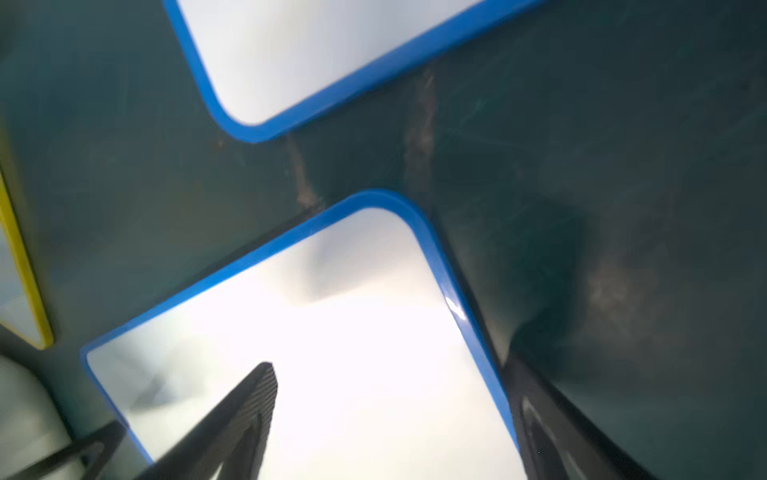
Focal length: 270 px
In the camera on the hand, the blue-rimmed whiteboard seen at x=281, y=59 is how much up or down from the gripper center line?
9.5 centimetres up.

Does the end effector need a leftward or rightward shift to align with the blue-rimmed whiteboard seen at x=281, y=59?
Left.

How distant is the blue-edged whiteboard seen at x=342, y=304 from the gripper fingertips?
3.4 centimetres.

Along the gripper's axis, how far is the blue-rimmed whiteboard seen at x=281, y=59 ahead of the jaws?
4.4 centimetres.

